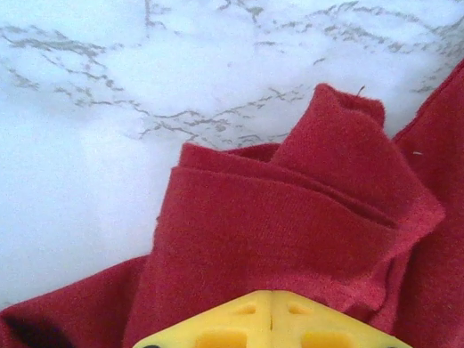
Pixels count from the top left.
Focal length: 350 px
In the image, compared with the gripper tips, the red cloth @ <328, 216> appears higher.
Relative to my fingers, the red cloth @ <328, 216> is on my right.
